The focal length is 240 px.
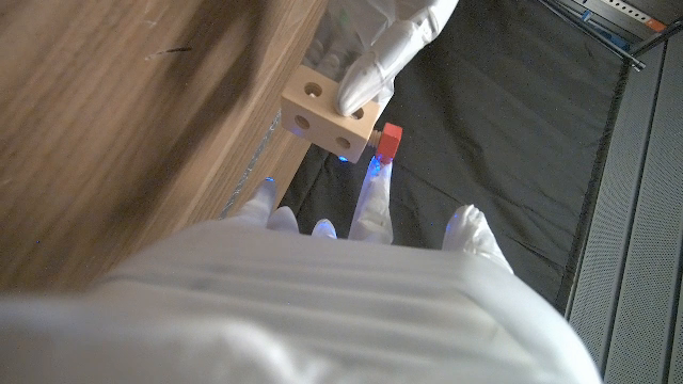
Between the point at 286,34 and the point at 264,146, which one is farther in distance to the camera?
the point at 264,146

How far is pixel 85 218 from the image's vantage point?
15.7 centimetres

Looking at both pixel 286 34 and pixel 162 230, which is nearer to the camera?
pixel 162 230

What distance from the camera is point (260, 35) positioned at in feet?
0.802

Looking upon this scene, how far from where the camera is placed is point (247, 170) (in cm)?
34.9

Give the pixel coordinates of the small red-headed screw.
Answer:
[390,136]

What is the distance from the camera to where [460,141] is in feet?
2.286

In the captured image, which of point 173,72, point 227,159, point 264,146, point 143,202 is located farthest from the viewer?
point 264,146

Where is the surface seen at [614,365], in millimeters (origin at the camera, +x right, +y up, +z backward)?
(1192, -678, -1057)

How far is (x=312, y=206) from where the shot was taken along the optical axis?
613mm

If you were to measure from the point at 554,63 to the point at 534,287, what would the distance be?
0.673 meters

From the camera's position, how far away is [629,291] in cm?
111.2

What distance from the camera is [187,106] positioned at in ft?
0.641

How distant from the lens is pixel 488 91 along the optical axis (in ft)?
2.408

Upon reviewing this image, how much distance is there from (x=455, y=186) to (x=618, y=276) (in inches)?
45.34

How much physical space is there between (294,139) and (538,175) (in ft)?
2.360

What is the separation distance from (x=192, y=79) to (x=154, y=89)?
0.033 meters

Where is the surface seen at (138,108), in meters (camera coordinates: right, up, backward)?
(-0.138, 0.056, -0.158)
